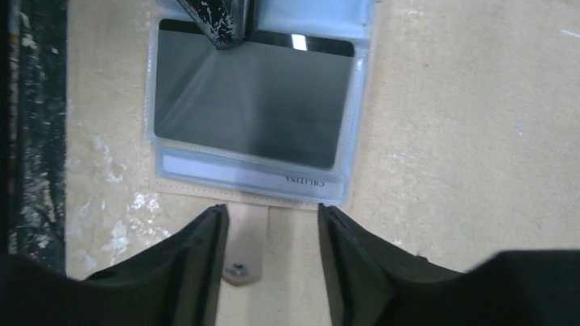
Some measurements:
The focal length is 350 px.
**Relative to where the hand is now, is the dark grey card near (252, 105) left or right? Answer in a sentence.**
I'm going with left.

**Quick check: fingertips to the dark grey card near (252, 105), along the approach axis, how far? Tell me briefly.**
4.6 centimeters in the pointing direction.

